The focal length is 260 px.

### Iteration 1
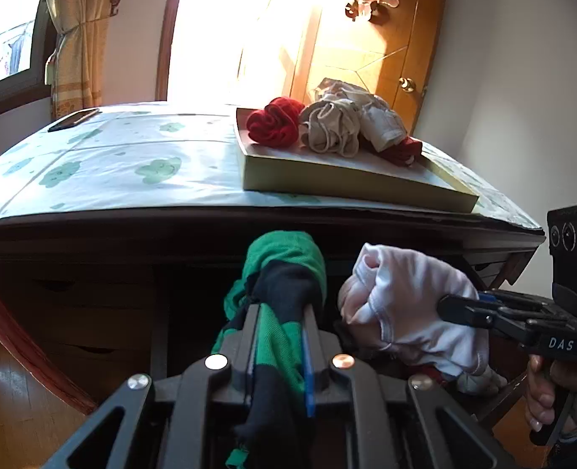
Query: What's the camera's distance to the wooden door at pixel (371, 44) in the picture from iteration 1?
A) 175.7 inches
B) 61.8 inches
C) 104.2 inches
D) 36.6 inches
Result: D
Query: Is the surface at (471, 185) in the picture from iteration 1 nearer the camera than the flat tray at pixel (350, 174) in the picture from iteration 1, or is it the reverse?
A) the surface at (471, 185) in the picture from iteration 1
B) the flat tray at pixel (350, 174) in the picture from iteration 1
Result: B

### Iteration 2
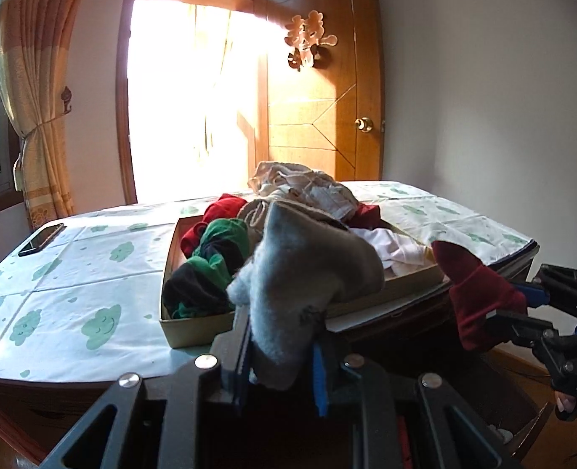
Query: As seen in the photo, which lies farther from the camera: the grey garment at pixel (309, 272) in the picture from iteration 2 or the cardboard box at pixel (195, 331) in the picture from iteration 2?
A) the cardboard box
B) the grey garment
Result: A
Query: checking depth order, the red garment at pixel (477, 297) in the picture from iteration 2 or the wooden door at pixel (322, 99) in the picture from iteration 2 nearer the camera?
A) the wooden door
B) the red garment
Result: B
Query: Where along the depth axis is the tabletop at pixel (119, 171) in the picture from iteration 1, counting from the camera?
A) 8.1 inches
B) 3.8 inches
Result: A
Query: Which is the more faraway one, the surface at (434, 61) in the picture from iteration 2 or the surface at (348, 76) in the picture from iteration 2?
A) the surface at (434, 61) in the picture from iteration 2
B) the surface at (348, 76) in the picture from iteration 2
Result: B
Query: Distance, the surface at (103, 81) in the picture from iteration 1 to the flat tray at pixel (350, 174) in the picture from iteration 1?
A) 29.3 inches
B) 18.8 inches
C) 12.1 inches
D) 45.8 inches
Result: D
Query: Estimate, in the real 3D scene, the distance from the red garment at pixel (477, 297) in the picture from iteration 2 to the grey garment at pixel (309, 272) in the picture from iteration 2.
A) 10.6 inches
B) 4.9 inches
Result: B
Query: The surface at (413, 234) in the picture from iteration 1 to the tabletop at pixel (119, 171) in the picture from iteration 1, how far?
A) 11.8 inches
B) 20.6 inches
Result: A
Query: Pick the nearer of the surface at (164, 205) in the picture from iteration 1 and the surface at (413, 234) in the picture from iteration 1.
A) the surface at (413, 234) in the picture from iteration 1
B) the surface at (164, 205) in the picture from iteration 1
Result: B
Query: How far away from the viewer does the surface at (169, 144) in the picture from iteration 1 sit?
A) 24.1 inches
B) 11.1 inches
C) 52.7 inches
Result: B
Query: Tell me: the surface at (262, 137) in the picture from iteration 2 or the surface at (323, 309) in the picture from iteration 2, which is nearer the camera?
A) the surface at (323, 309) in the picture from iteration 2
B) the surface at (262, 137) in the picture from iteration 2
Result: A
